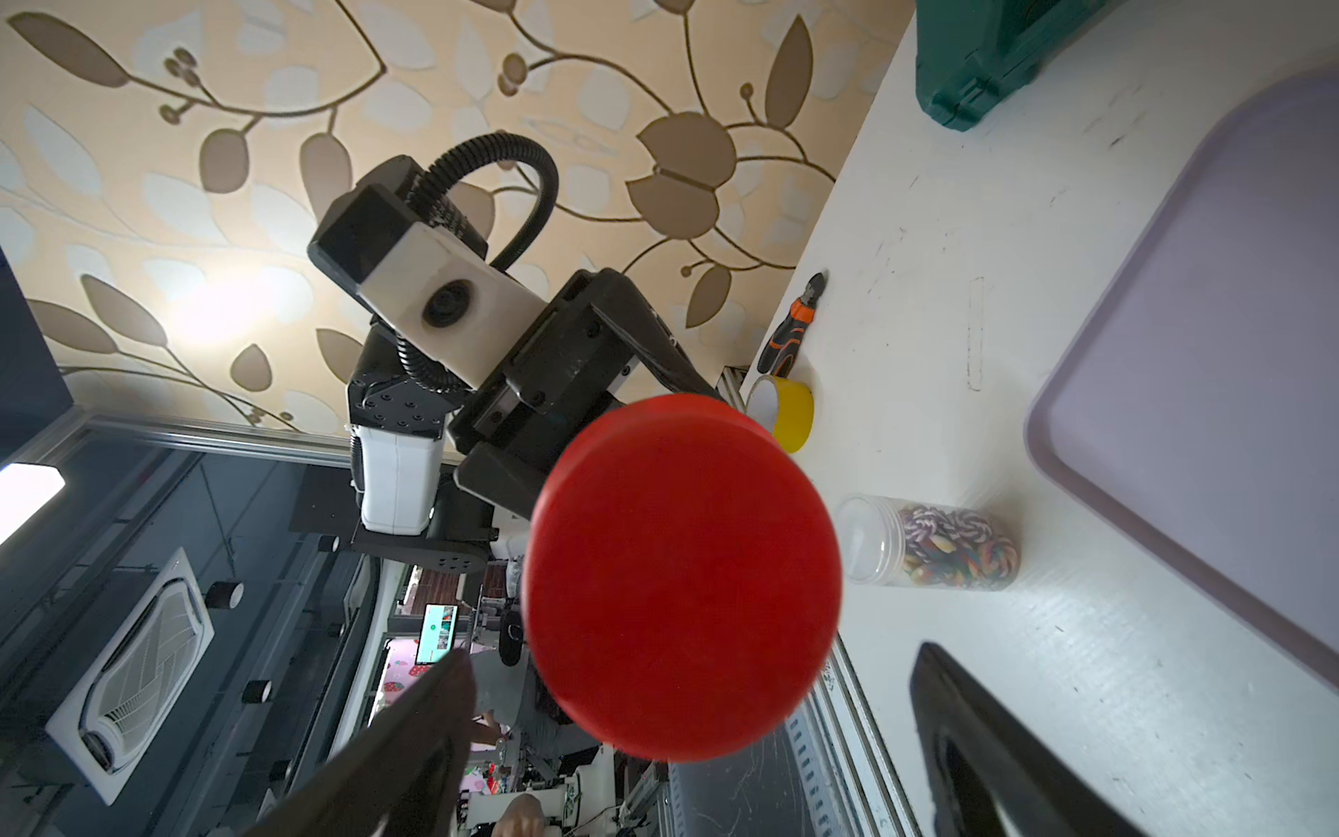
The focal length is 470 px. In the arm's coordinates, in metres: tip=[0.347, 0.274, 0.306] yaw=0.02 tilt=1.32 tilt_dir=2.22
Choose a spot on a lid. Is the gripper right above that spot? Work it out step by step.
Lid: at (681, 572)
Going straight down, the gripper lands at: (683, 677)
Gap right in the image ≈ 0.004 m
Gap up in the image ≈ 0.018 m
Image right, in the arm's axes = (cos(yaw), sin(yaw)) = (cos(0.02), sin(0.02)) = (1.000, 0.020)
Image up, in the arm's axes = (-sin(yaw), cos(yaw)) = (-0.020, 1.000)
Move = gap right × image right + gap up × image up = 0.004 × (1.000, 0.020) + 0.018 × (-0.020, 1.000) = (0.004, 0.018) m
Target = tip + move = (0.347, 0.274) + (0.004, 0.018) = (0.351, 0.292) m
Distance to move = √(0.004² + 0.018²) = 0.018 m
Lined up (within 0.02 m)? 0.018 < 0.02, so yes
